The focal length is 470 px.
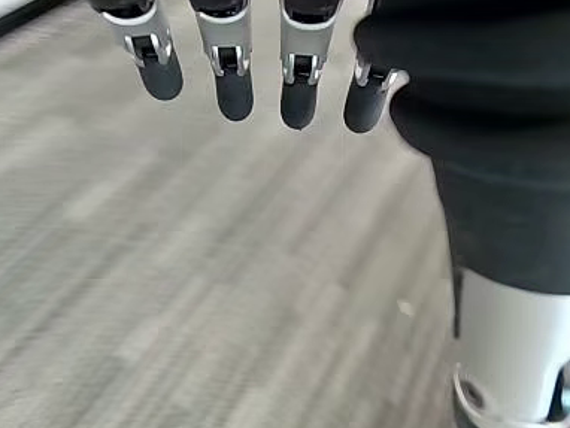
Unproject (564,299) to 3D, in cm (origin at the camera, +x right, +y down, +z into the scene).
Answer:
(4.0, 1.2, 6.9)

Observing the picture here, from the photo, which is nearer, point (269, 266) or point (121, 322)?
point (121, 322)

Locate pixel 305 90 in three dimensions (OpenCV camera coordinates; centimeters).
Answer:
(0.7, -4.6, 17.5)

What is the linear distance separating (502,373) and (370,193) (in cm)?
90.4

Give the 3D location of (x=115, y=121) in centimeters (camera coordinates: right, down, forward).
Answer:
(-25.5, -13.9, 69.4)

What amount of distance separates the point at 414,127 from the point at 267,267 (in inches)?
28.01

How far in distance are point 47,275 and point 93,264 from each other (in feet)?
0.190

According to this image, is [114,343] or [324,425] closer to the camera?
[114,343]

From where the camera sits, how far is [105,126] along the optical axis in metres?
0.683

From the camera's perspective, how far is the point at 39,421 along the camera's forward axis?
20.87 inches

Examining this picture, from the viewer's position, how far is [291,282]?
790 mm

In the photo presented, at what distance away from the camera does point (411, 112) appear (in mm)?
70

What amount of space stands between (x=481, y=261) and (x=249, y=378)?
672 mm

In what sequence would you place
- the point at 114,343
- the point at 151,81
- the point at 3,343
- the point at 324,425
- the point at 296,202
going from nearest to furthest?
the point at 151,81 → the point at 3,343 → the point at 114,343 → the point at 324,425 → the point at 296,202

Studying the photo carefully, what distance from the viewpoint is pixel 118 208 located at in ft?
2.159

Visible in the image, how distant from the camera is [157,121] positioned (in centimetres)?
73.3

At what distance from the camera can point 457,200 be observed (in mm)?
72

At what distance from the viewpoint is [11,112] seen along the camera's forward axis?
0.616 m

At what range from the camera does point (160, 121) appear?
0.736 metres

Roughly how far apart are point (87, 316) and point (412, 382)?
605 millimetres

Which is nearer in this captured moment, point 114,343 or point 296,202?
point 114,343

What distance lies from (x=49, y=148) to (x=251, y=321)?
1.267 feet

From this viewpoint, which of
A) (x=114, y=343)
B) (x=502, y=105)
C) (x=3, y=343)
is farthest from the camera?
(x=114, y=343)
